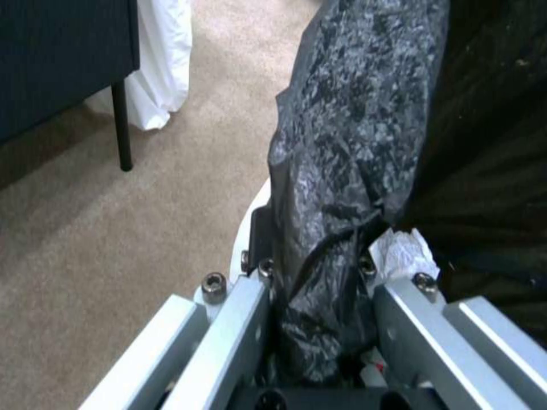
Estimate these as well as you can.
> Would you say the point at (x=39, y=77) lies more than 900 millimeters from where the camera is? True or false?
False.
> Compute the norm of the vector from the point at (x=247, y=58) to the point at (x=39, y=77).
About 746 millimeters.
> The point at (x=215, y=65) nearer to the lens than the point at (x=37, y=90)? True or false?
False.
